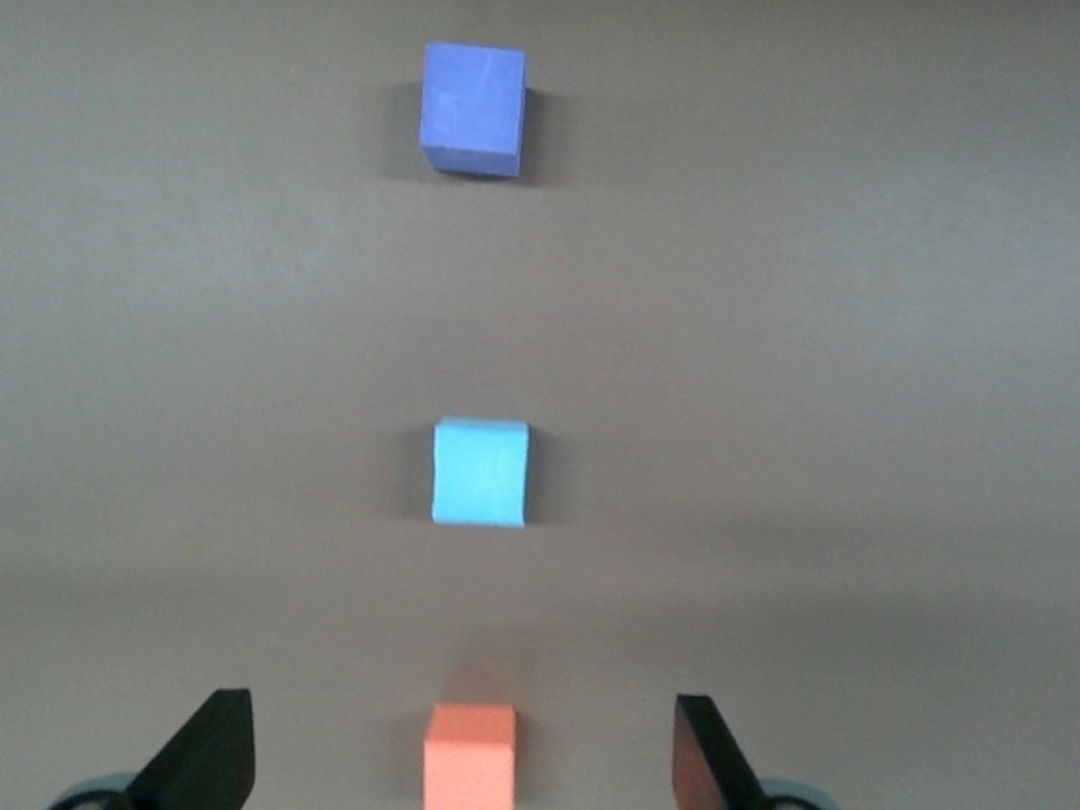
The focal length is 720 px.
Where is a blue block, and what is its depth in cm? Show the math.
Location: (473, 86)
Edge pixels: (423, 106), (524, 113)
Apparent span = sqrt((524 - 423)^2 + (113 - 106)^2) = 101 px
Real span: about 6.1 cm
Distance = focal length * real span / apparent span = 720 * 6.1 / 101 = 43.5 cm
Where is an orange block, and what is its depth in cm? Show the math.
Location: (470, 738)
Edge pixels: (425, 769), (513, 769)
Apparent span = 513 - 425 = 88 px
Real span: about 6.1 cm
Distance = focal length * real span / apparent span = 720 * 6.1 / 88 = 49.9 cm
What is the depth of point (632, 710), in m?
0.545
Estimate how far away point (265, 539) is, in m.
0.533
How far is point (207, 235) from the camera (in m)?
0.503
